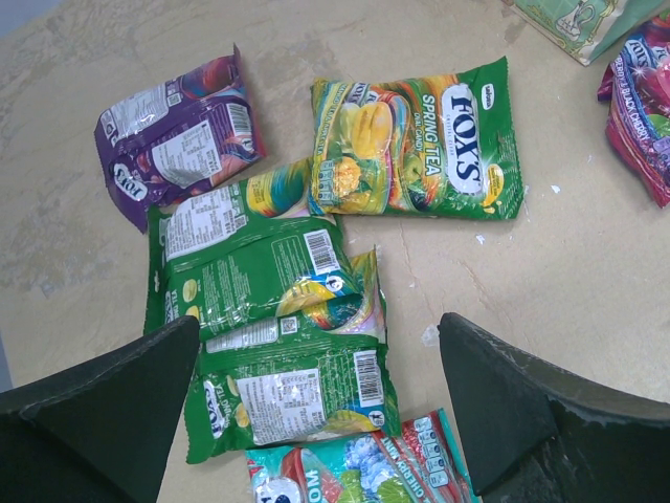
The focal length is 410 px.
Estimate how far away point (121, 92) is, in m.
0.41
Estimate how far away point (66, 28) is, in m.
0.45
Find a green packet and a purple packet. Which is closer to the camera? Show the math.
Green packet: at (241, 256), depth ≈ 30.5 cm
Purple packet: at (182, 135), depth ≈ 35.2 cm
Depths: 30.5 < 35.2
Answer: green packet
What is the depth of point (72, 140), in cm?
40.9
